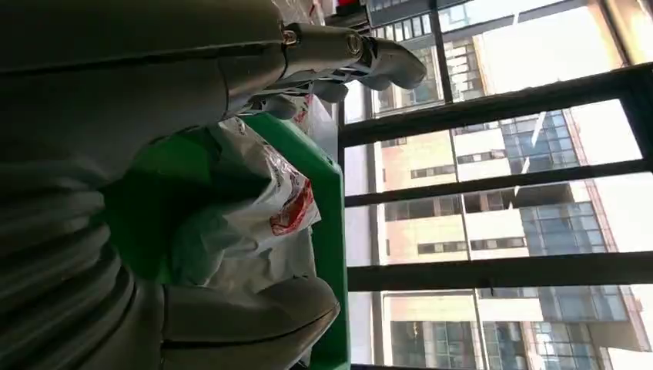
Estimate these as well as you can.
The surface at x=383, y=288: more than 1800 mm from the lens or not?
No

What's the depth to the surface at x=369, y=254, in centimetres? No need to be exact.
Maybe 135 cm.

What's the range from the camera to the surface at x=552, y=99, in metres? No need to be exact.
1.19 m or so.

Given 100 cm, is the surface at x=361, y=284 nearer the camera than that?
No

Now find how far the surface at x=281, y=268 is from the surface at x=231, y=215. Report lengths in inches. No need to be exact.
roughly 4 in

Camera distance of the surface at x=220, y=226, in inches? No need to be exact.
Estimated at 8 in.

